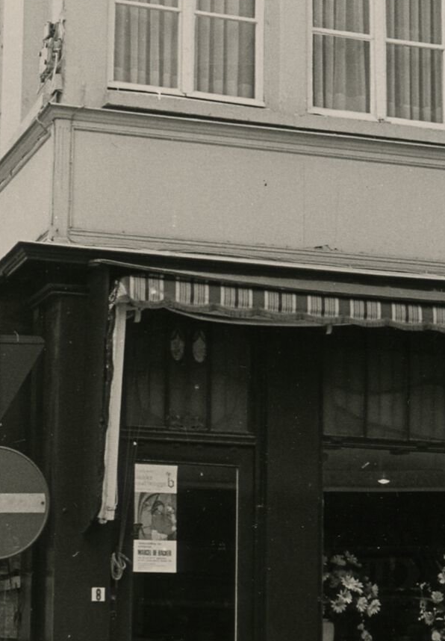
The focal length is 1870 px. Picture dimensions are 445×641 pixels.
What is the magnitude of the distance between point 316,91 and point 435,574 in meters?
3.60

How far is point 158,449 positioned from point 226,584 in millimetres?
1031

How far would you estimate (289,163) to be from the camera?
43.2ft

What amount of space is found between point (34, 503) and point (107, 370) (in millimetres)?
1335

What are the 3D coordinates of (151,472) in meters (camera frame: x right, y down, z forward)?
(-0.48, 1.03, 12.75)

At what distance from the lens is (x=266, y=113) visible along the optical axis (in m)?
13.2

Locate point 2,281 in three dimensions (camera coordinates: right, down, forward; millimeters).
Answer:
(-1510, -271, 12879)

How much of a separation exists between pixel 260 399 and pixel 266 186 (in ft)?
4.89

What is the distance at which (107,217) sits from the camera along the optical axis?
12.6 m

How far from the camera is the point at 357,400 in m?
13.3

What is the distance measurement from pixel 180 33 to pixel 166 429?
2824 mm

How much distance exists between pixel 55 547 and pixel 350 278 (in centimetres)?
273

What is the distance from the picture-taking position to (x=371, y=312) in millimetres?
12723

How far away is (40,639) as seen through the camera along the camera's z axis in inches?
490

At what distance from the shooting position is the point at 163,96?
13.0 m

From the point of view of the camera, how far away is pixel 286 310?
1248 centimetres

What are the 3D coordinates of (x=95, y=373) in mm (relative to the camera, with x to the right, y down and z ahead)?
(-844, 348, 12451)

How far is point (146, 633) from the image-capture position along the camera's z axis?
12.5m
